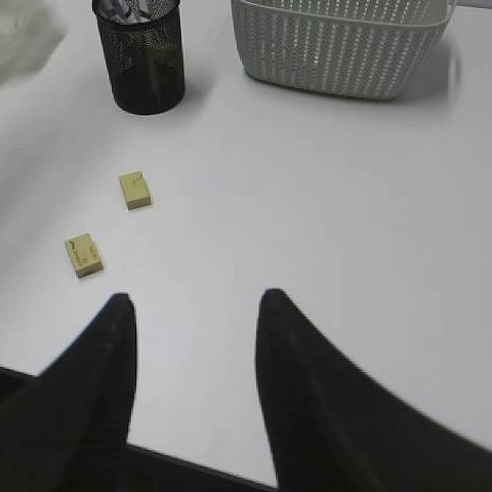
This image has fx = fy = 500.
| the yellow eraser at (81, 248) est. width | 0.020 meters |
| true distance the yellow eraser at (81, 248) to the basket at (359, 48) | 0.300 meters |
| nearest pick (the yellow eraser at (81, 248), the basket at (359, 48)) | the yellow eraser |
